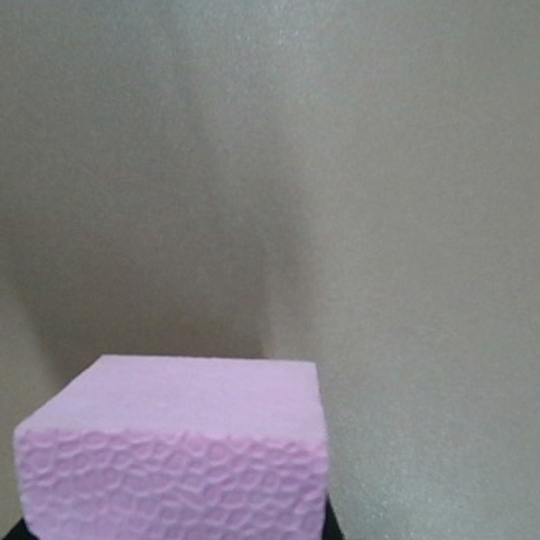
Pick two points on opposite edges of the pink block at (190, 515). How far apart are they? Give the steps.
Actual span ≈ 5.6 cm
Edges: (25, 515), (323, 515)
Apparent span = 323 − 25 = 298 px
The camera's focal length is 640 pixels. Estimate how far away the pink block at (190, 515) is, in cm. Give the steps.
Depth = focal length × actual span ÷ apparent span = 640 × 5.6 ÷ 298 = 12.0 cm
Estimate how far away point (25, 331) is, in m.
0.214
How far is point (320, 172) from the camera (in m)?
0.205
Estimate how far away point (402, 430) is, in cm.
21.3
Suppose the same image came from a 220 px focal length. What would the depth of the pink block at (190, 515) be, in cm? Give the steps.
Depth = focal length × actual span ÷ apparent span = 220 × 5.6 ÷ 298 = 4.1 cm
